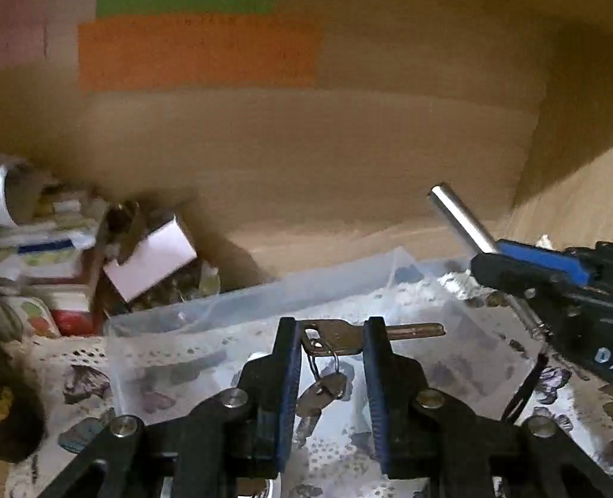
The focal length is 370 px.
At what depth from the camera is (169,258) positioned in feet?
0.885

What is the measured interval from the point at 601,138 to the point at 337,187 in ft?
1.054

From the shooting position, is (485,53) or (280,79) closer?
(280,79)

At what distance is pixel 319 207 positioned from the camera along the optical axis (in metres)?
0.379

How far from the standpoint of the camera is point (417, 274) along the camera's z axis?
1.004 feet

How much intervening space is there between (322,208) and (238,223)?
89 millimetres

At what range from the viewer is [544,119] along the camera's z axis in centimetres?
38.5

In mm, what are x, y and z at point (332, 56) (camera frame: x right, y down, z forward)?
(21, -169, 290)

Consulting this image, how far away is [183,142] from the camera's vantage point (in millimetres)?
295

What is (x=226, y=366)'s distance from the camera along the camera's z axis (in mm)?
291

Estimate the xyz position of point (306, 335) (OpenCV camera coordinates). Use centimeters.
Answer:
(0.0, 3.1, 12.9)

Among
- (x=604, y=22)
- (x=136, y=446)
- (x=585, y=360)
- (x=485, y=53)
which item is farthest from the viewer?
(x=485, y=53)

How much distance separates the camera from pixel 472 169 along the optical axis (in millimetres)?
411

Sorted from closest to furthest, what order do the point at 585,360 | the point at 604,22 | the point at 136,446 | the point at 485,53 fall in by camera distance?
1. the point at 136,446
2. the point at 585,360
3. the point at 604,22
4. the point at 485,53

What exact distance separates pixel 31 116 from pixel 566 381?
1.826ft

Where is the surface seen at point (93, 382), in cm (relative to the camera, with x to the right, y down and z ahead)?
(-16.8, 10.5, 23.8)

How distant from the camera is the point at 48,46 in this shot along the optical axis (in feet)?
0.669

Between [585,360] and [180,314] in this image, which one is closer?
[585,360]

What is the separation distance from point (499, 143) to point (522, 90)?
0.077 meters

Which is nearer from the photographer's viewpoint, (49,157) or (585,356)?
(585,356)

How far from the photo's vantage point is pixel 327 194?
0.373 metres

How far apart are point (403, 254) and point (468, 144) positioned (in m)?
0.178

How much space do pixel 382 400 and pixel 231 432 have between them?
1.42 inches
